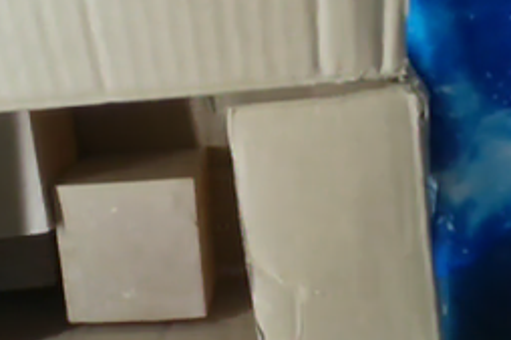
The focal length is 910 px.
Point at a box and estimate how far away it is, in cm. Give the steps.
Location: (135, 230)
Edge pixels: (132, 153), (139, 320)
Apparent size = sqrt((139 - 132)**2 + (320 - 153)**2) = 167 px
True size ~ 7.2 cm
Depth = focal length * true size / apparent size = 910 * 7.2 / 167 = 39.2 cm
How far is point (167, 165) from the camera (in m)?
0.374
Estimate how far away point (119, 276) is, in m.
0.366
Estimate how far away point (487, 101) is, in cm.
39.3
